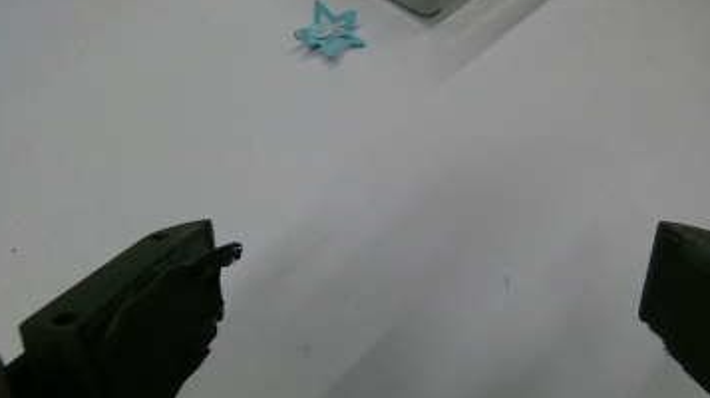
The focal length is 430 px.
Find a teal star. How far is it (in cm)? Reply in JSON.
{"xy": [329, 28], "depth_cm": 19.4}
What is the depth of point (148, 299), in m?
0.068
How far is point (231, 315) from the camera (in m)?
0.142
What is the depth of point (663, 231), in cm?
8.4
